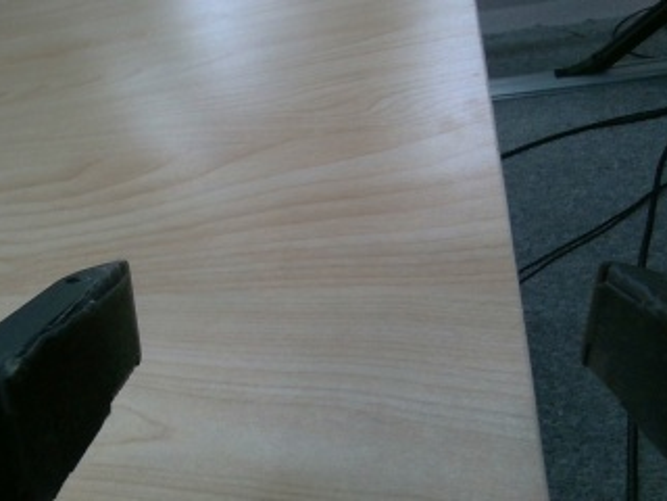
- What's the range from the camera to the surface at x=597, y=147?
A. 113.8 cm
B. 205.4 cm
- A. 113.8 cm
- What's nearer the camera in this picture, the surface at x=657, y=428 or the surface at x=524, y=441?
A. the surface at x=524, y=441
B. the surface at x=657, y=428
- B. the surface at x=657, y=428
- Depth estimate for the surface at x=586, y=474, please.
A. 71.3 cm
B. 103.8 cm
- A. 71.3 cm
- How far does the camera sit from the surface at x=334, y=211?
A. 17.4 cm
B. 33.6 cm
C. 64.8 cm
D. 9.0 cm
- A. 17.4 cm
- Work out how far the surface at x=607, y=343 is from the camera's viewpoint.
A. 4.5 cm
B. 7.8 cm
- B. 7.8 cm
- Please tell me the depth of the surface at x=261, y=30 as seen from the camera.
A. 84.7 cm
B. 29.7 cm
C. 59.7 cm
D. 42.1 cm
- B. 29.7 cm
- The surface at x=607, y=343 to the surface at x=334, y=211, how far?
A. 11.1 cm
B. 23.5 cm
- A. 11.1 cm
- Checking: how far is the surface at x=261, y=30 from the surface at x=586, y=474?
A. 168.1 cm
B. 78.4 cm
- B. 78.4 cm
